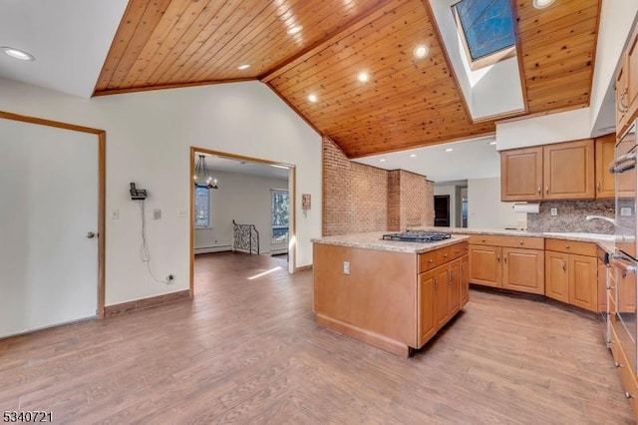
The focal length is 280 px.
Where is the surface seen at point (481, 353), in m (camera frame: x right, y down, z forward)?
(1.37, 1.19, 2.38)

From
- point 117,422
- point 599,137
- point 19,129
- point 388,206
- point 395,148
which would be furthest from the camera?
point 388,206

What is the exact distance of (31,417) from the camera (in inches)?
64.7

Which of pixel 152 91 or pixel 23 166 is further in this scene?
pixel 152 91

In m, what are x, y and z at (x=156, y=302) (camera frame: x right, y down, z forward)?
(-2.09, 1.16, 3.62)

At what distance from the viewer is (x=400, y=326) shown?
92.6 inches

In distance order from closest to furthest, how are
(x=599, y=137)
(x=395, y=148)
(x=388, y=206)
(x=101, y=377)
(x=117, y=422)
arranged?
(x=117, y=422) < (x=101, y=377) < (x=599, y=137) < (x=395, y=148) < (x=388, y=206)

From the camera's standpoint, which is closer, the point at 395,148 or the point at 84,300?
the point at 84,300

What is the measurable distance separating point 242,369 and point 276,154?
3.70 metres

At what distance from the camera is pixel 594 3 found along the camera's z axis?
2.59m

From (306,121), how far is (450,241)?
3885 millimetres

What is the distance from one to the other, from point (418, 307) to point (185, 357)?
1.94 m

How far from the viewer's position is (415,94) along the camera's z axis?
4211mm

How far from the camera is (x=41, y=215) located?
2.90 meters

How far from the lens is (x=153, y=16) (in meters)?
2.28

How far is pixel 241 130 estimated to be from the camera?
457 centimetres

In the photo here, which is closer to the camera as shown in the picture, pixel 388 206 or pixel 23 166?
pixel 23 166

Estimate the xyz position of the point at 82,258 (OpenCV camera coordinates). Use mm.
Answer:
(-2619, 513, 3123)

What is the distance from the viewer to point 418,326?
2.26 m

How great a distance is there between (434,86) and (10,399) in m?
5.14

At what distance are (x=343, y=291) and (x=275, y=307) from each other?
1.16 meters

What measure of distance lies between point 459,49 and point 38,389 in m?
5.39

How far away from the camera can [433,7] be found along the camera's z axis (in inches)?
120
